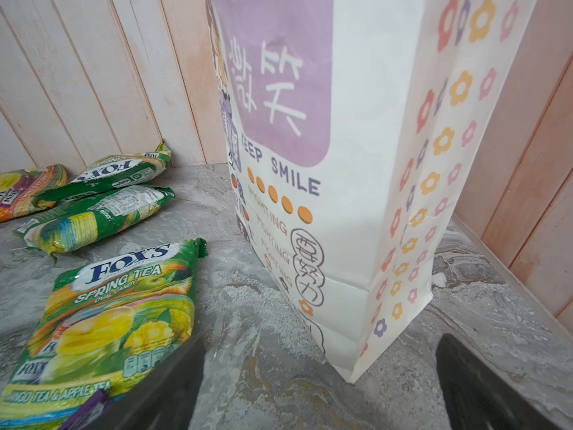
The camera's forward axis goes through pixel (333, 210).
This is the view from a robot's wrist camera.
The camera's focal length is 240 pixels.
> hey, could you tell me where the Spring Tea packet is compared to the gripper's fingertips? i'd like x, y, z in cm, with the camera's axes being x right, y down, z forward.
(-15.9, 2.7, 9.4)
